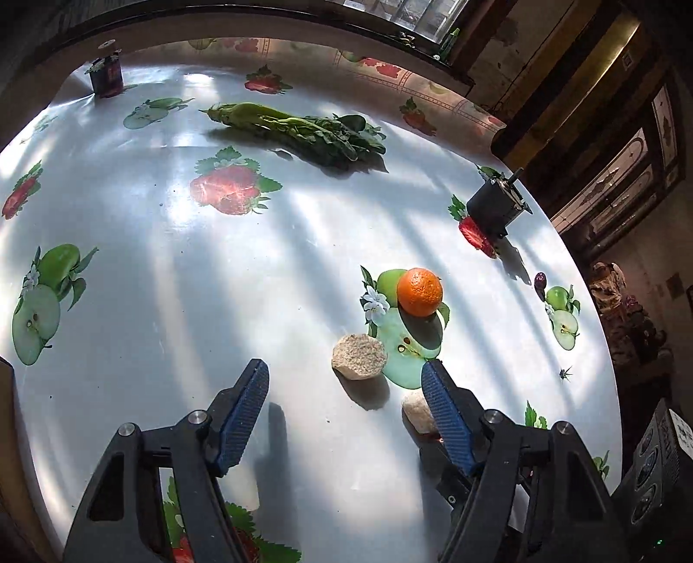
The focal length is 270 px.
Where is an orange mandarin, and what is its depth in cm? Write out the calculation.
Location: (419, 291)
Edge pixels: (400, 276), (437, 307)
Apparent span = sqrt((437 - 400)^2 + (307 - 276)^2) = 48 px
True span: about 3.3 cm
Depth = focal length * true span / apparent span = 270 * 3.3 / 48 = 18.6 cm
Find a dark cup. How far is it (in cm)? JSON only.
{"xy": [498, 208], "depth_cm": 26.1}
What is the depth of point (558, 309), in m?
0.275
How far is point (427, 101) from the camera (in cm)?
38.3
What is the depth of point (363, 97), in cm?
35.9
